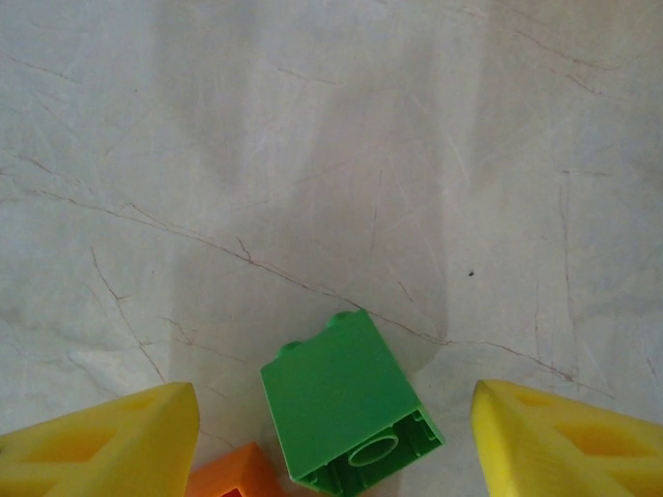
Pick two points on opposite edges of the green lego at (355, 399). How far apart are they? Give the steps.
Actual size ≈ 3.2 cm
Edges: (281, 445), (402, 371)
Size in the image = √((402 − 281)² + (445 − 371)²) = 142 px
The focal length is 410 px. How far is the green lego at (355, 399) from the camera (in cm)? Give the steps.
Distance from the camera = focal length × actual size / size in the image = 410 × 3.2 / 142 = 9.2 cm
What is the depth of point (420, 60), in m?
0.113
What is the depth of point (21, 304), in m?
0.116
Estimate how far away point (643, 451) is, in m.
0.062
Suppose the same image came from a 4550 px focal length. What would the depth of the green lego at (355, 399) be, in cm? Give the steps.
Distance from the camera = focal length × actual size / size in the image = 4550 × 3.2 / 142 = 102.5 cm
